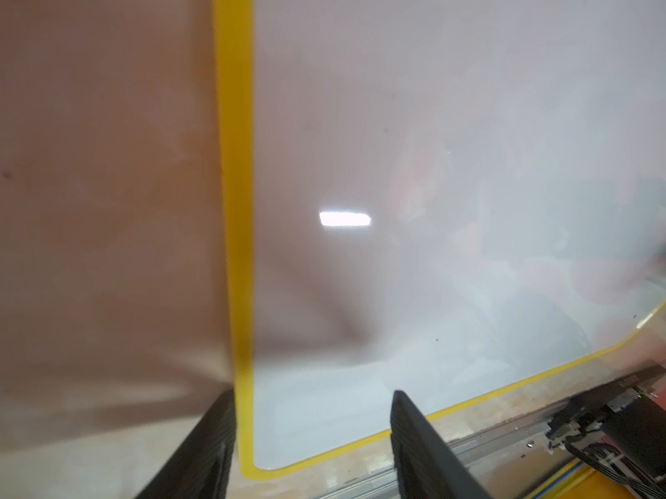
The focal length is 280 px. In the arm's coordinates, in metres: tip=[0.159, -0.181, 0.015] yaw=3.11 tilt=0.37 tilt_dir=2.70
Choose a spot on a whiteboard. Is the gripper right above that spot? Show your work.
Whiteboard: at (470, 174)
Spot straight below the gripper: (306, 376)
Error right in the picture ≈ 0.044 m
Error up in the picture ≈ 0.068 m
Picture right, in the arm's axes = (cos(yaw), sin(yaw)) = (cos(3.11), sin(3.11)) = (-1.000, 0.032)
Picture up, in the arm's axes = (-sin(yaw), cos(yaw)) = (-0.032, -1.000)
Move = error right × picture right + error up × picture up = 0.044 × (-1.000, 0.032) + 0.068 × (-0.032, -1.000) = (-0.046, -0.067) m
New position = tip + move = (0.159, -0.181) + (-0.046, -0.067) = (0.113, -0.248) m
Length of the move = √((-0.046)² + (-0.067)²) = 0.081 m
Lined up (within 0.02 m)? 0.081 ≥ 0.02, so no
